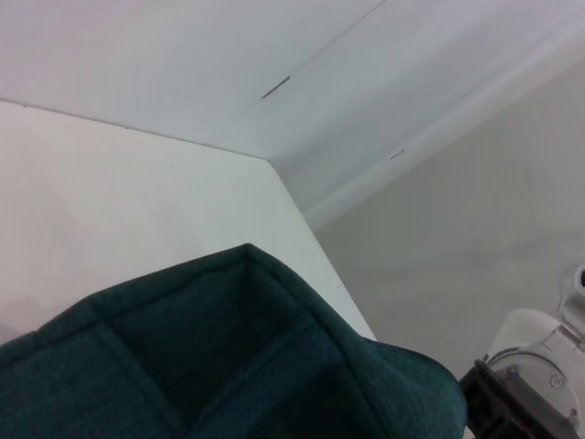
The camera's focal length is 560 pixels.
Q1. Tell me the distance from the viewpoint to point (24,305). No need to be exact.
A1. Maybe 0.36 m.

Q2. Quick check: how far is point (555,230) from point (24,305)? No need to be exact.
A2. 1.41 m or so.

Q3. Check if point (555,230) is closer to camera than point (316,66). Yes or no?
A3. No

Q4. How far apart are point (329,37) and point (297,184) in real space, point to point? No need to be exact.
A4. About 0.52 m, straight-line.

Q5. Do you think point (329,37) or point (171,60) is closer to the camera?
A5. The closer one is point (171,60).

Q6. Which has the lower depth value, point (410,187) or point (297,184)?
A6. That's point (297,184).

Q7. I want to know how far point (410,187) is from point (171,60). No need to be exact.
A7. It comes to 1.13 m.

